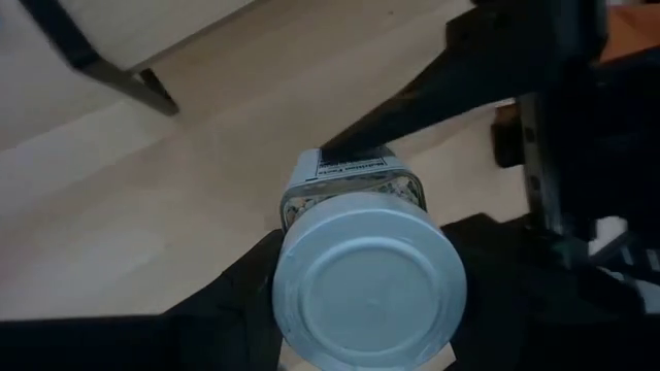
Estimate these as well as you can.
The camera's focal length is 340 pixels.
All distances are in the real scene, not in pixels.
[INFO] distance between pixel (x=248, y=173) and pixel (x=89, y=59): 20 centimetres
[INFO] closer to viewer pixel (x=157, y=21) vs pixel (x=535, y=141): pixel (x=535, y=141)
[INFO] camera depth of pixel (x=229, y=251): 32 centimetres
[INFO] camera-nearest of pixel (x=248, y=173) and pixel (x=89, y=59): pixel (x=89, y=59)
